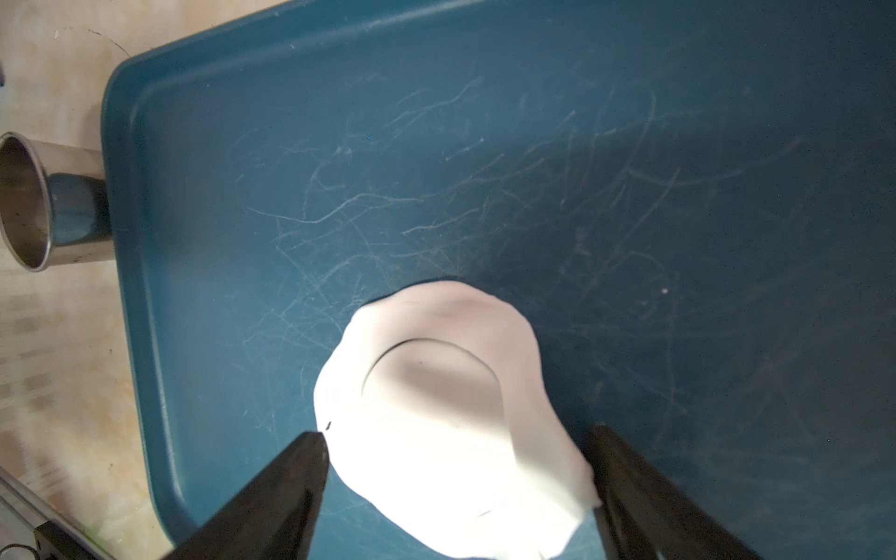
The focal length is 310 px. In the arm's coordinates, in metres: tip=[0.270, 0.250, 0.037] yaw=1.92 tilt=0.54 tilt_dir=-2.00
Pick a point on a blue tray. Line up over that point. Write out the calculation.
Blue tray: pixel (636, 164)
Where the gripper would land: (470, 426)
Gap right in the image ≈ 0.047 m
Gap up in the image ≈ 0.080 m
Image right, in the arm's axes = (cos(yaw), sin(yaw)) = (cos(1.92), sin(1.92)) = (-0.342, 0.940)
Image up, in the arm's axes = (-sin(yaw), cos(yaw)) = (-0.940, -0.342)
Move = gap right × image right + gap up × image up = 0.047 × (-0.342, 0.940) + 0.080 × (-0.940, -0.342) = (-0.091, 0.017) m
New position = tip + move = (0.270, 0.250) + (-0.091, 0.017) = (0.179, 0.267) m
Distance to move = √((-0.091)² + 0.017²) = 0.093 m
Lined up before moving (within 0.02 m)? 0.093 ≥ 0.02, so no
